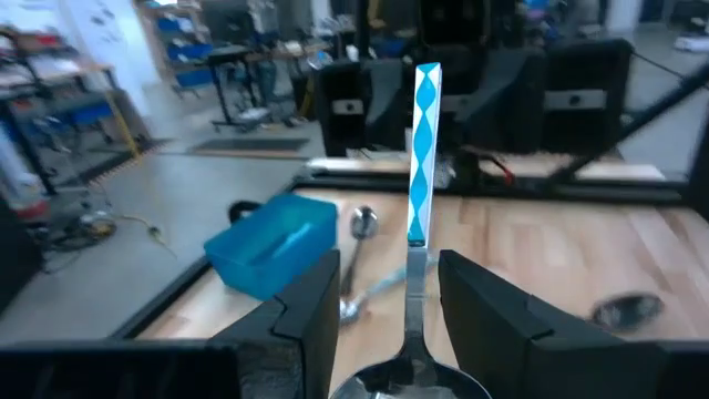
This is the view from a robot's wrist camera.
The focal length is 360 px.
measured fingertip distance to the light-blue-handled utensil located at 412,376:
1.3in.
